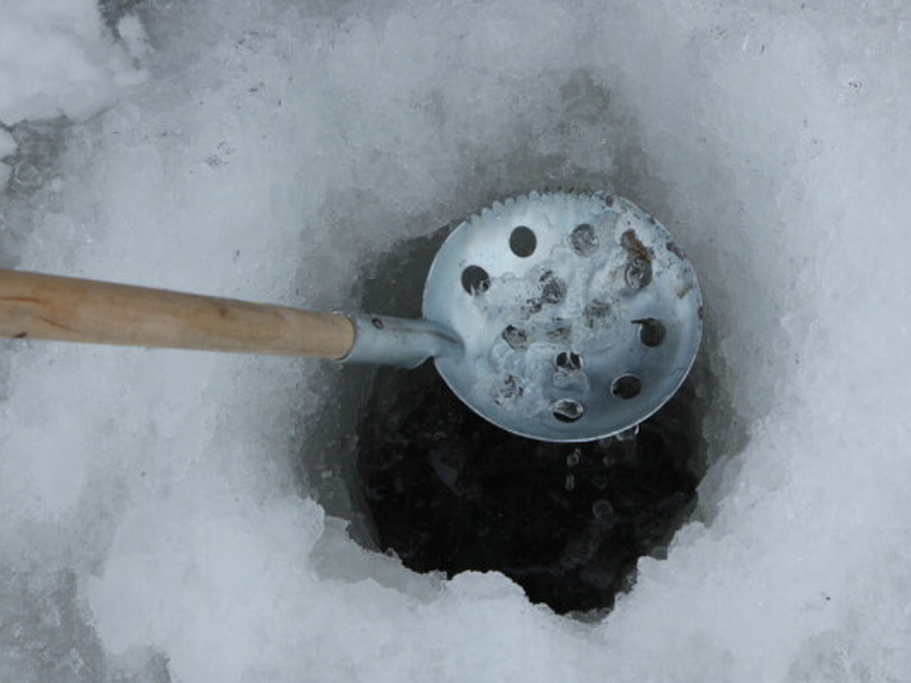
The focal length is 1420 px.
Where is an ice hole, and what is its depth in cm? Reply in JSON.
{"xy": [507, 478], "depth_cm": 83.7}
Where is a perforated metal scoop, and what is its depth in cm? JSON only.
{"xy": [555, 317], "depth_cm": 73.9}
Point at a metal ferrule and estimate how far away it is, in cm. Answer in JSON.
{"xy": [399, 341], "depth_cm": 68.5}
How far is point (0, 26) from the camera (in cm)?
70.3
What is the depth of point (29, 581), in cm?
68.3
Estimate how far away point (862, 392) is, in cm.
66.5
